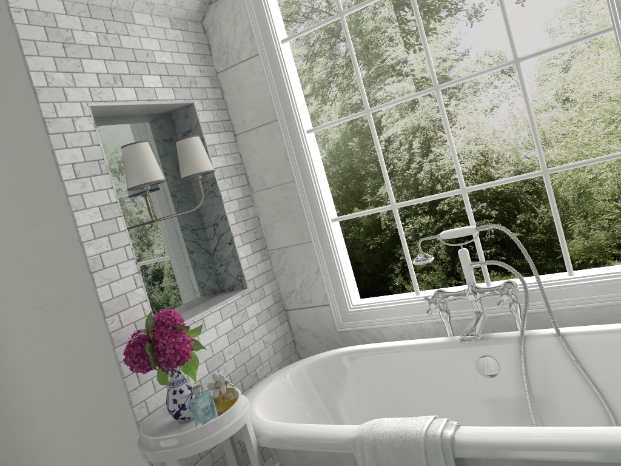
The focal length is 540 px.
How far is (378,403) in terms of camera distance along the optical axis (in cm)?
271

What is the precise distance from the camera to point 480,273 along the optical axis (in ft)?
25.8

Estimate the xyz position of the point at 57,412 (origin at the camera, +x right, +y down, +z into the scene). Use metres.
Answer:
(-1.22, 0.98, 2.59)

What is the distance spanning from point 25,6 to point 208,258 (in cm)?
155

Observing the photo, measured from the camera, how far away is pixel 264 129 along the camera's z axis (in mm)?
3137

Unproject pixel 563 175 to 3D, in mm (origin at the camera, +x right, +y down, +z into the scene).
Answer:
(3319, -464, 7061)

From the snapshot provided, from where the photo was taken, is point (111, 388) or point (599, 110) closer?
point (111, 388)

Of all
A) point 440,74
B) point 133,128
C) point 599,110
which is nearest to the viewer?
point 133,128

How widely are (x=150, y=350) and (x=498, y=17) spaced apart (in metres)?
6.63

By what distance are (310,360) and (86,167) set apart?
1450 mm

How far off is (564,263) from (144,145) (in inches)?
253

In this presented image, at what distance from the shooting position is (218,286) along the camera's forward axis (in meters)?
3.14

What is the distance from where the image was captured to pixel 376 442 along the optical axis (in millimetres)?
1787

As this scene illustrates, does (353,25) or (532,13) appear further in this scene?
(353,25)

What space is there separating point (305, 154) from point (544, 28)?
17.2 feet

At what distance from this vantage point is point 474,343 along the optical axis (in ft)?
8.05

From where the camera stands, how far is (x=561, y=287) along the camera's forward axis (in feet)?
8.15

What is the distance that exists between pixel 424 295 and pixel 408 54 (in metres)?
5.67

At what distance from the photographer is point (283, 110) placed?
3048 millimetres

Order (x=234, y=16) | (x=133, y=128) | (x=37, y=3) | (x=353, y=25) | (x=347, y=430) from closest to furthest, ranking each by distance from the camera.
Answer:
(x=347, y=430), (x=37, y=3), (x=133, y=128), (x=234, y=16), (x=353, y=25)

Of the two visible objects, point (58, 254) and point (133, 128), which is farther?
point (133, 128)

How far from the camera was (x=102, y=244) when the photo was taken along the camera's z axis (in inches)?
91.7

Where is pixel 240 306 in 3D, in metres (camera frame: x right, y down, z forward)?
(-0.39, 0.53, 2.99)
